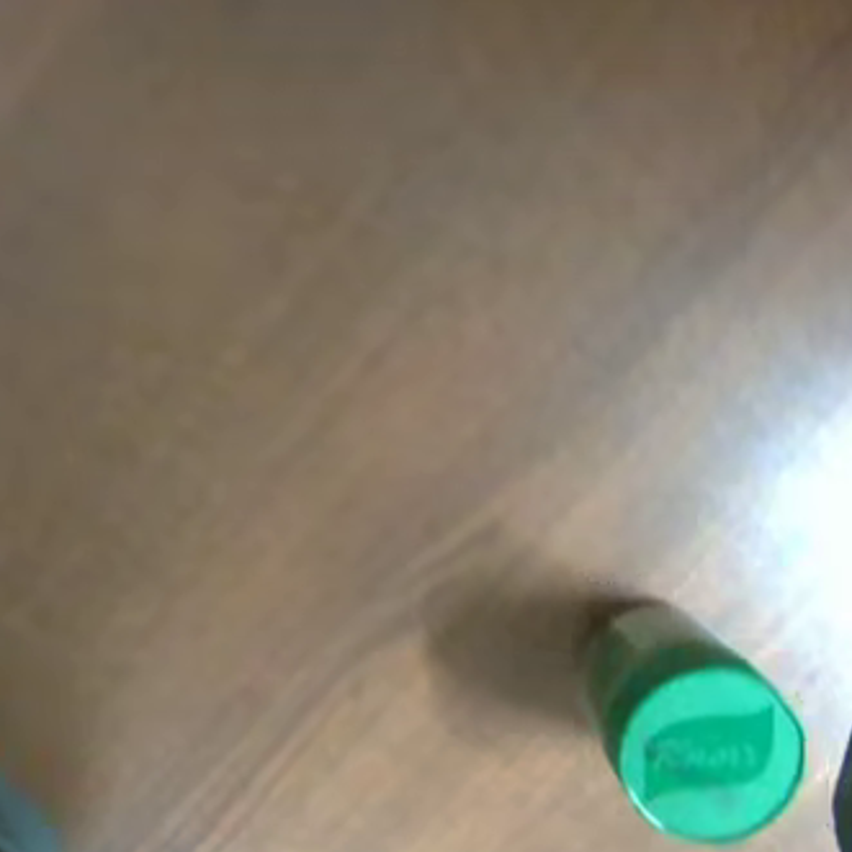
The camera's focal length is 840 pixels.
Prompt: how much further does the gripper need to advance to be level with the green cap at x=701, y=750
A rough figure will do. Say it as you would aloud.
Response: fifteen centimetres

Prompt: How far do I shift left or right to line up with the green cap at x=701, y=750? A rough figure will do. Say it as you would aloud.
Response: right: ten centimetres

